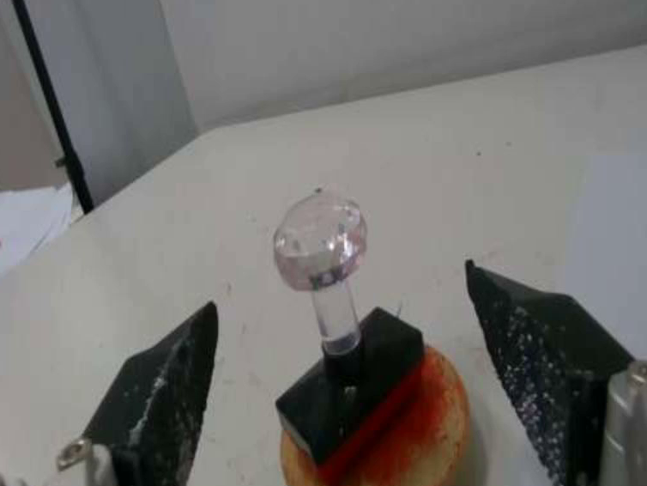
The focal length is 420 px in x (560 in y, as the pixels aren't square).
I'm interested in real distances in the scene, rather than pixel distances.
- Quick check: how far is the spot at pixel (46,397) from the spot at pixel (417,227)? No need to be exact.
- Just about 24 cm.
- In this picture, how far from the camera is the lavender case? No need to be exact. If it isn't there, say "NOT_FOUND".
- NOT_FOUND
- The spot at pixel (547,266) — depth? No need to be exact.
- The depth is 21 cm.
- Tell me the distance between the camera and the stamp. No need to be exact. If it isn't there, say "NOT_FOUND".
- I'd say 14 cm.
